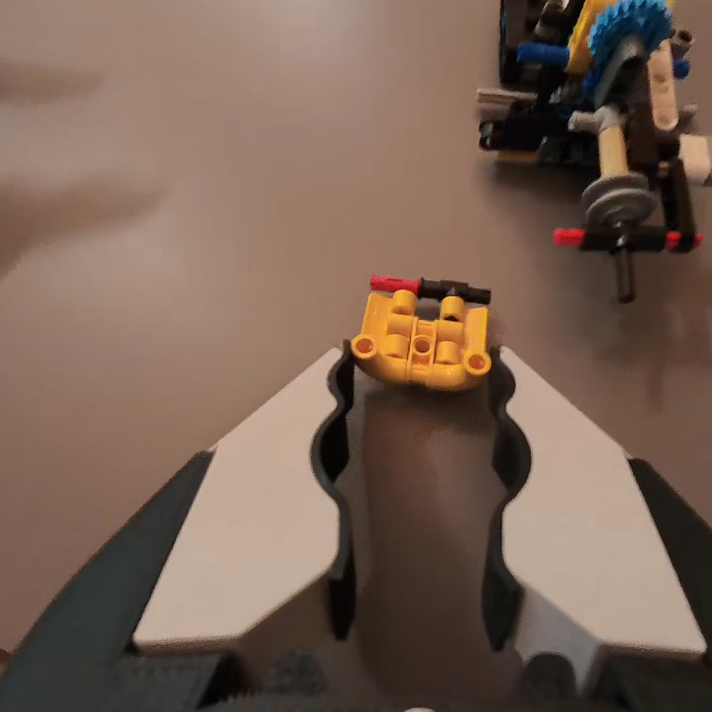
The camera sees point (385, 596) at a depth of fourteen centimetres.
Between point (46, 478) and point (419, 668), the object deeper in the scene is point (46, 478).
Point (134, 500) lies at roughly sixteen centimetres from the camera.
In camera coordinates, point (439, 677) has a depth of thirteen centimetres.
Measured from the camera, point (66, 622) is seven centimetres away.
